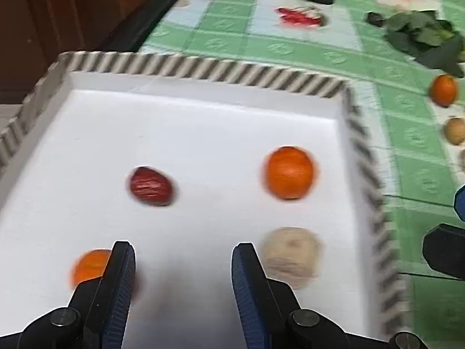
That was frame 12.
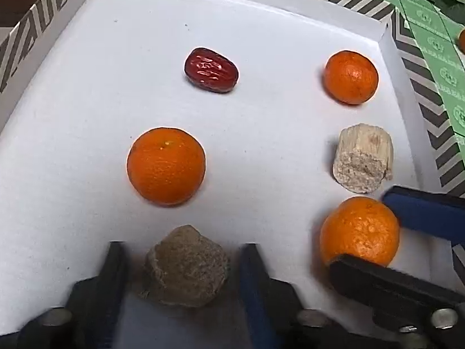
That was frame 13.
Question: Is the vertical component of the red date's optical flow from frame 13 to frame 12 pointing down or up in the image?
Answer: down

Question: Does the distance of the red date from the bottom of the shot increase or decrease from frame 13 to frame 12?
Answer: decrease

